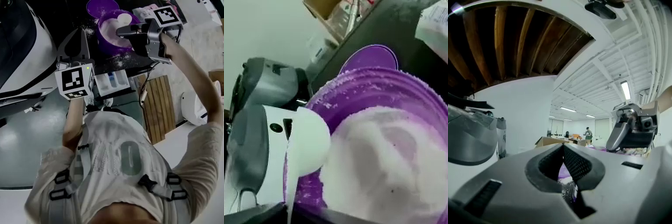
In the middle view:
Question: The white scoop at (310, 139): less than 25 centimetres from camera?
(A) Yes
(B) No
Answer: A

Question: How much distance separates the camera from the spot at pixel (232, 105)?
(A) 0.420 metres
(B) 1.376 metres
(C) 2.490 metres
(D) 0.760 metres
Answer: D

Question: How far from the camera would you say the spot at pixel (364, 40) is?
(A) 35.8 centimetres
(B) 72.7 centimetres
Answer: A

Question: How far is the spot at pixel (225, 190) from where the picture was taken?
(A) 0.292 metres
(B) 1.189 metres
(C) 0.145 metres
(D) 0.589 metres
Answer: A

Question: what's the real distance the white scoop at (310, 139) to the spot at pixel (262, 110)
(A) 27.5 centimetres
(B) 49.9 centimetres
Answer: B

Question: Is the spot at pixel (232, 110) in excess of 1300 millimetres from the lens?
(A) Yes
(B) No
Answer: B

